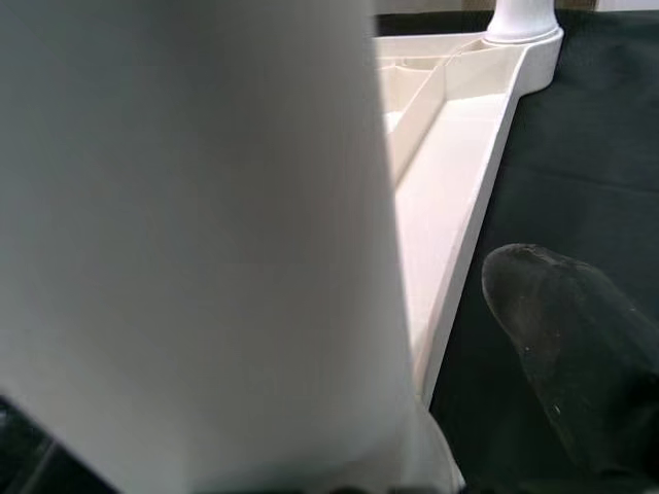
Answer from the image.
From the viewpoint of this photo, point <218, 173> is 0.049 metres away.
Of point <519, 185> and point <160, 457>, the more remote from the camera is point <519, 185>.
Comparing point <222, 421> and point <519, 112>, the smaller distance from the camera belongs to point <222, 421>.
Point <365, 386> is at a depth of 0.068 metres.
